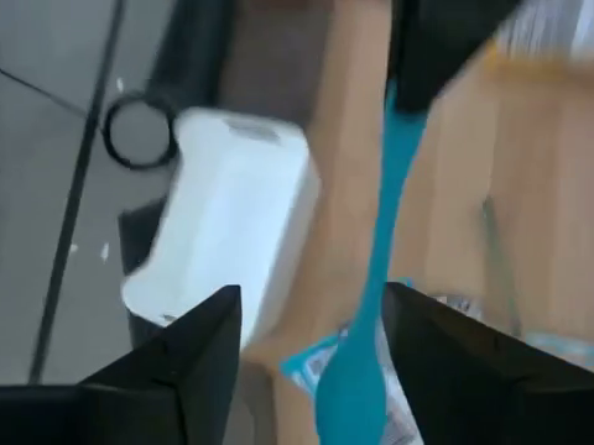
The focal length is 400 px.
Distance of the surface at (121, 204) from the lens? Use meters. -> 1.552 m
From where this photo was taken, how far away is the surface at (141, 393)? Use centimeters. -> 4.6 cm
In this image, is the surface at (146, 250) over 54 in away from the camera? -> nope
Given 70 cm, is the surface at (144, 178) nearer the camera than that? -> nope
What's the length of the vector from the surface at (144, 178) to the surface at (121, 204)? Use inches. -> 5.5 in
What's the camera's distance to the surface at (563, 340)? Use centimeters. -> 32.0 cm
